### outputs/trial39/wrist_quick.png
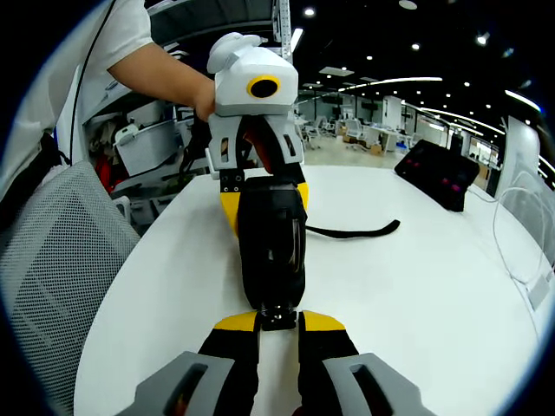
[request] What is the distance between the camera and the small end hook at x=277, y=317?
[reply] approximately 4.6 inches
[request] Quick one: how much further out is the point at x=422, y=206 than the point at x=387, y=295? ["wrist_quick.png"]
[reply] approximately 5.5 inches
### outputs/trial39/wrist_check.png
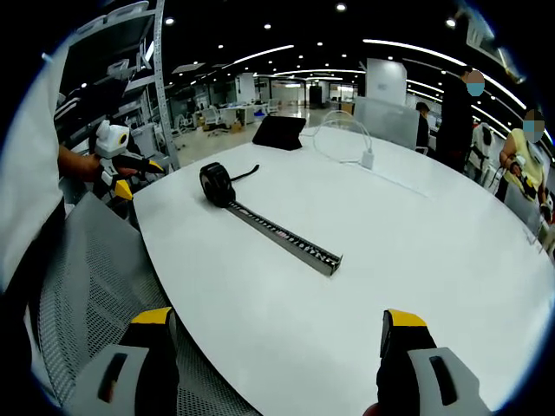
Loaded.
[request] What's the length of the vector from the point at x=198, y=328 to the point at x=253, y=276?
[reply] approximately 4.1 inches
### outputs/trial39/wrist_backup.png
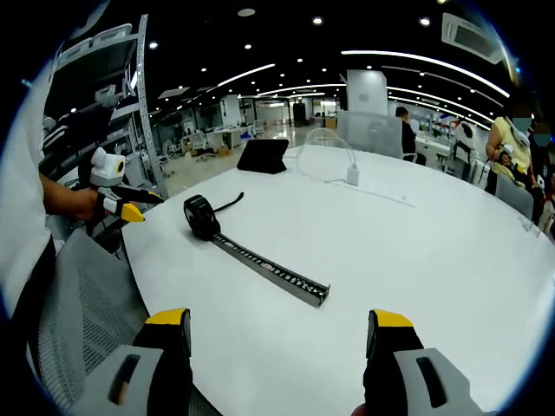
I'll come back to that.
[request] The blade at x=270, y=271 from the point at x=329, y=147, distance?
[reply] approximately 38.8 inches
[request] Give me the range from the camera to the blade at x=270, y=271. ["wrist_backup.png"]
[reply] approximately 10.5 inches
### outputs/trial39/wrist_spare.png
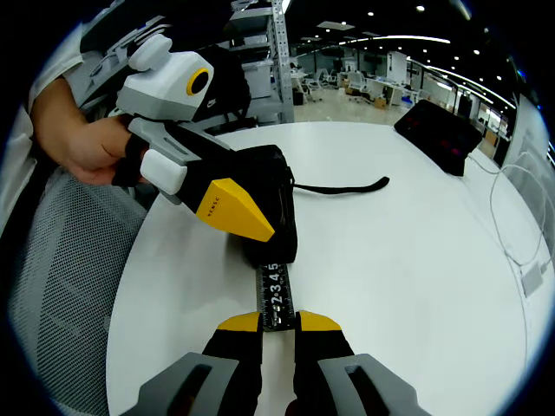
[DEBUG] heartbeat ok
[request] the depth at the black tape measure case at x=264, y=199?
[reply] approximately 5.0 inches
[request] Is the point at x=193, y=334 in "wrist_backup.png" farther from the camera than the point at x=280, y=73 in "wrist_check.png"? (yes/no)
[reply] no
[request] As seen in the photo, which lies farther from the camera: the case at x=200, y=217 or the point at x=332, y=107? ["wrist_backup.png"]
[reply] the point at x=332, y=107
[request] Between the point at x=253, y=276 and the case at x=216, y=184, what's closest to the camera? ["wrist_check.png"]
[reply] the point at x=253, y=276
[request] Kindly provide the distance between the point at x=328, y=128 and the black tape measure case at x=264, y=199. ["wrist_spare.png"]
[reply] approximately 13.8 inches
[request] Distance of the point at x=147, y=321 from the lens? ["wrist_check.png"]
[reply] approximately 2.9 inches
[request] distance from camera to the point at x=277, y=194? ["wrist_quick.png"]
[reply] approximately 4.4 inches
